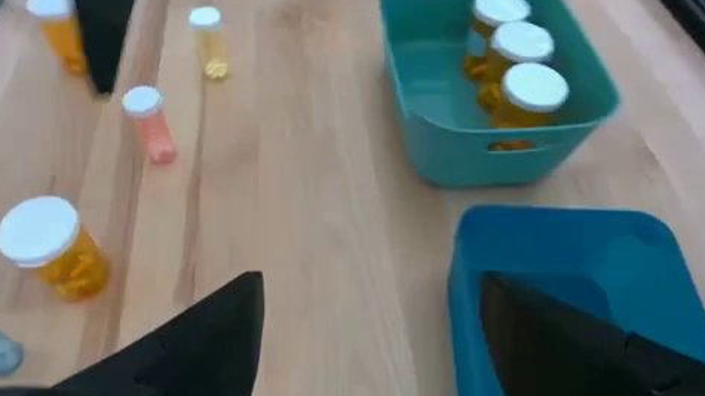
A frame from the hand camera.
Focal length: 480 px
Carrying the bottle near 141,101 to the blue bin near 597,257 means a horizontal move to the right in the frame.
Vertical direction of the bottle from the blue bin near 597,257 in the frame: up
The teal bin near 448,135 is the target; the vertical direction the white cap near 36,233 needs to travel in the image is up.
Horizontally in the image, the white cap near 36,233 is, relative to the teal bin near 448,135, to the left.
